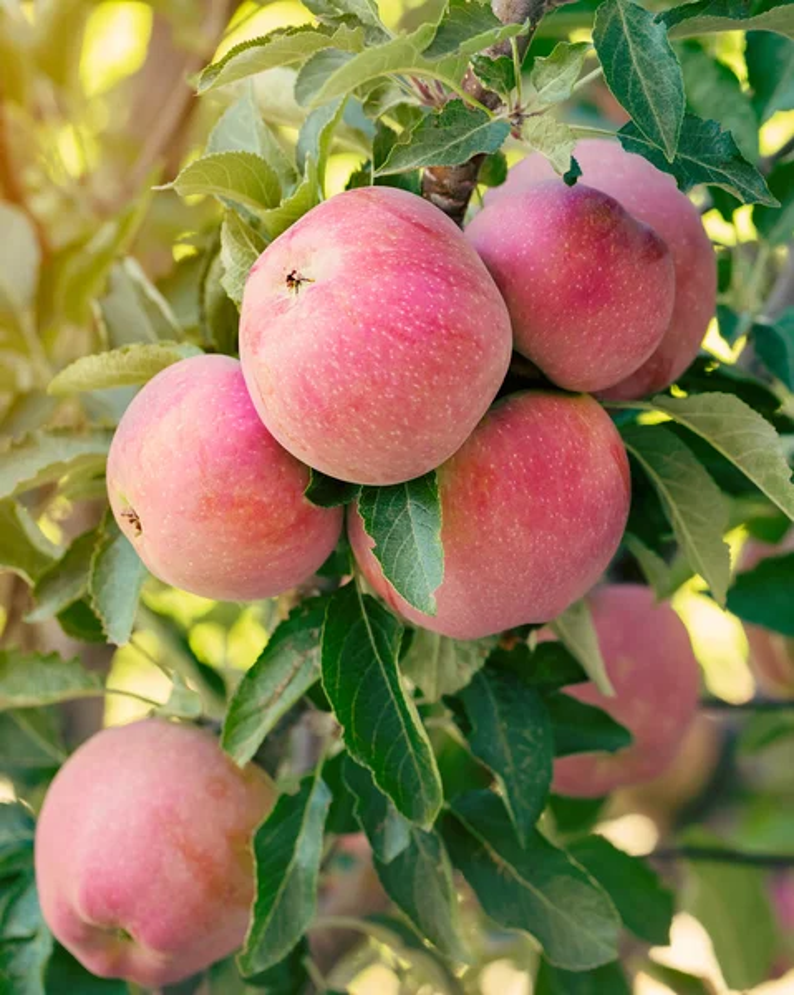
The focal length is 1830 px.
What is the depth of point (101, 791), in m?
0.572
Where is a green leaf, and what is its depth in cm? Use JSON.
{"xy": [378, 703], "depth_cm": 49.9}
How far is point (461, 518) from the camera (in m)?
0.479
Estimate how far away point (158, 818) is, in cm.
56.9
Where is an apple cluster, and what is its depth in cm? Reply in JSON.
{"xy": [426, 390], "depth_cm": 44.5}
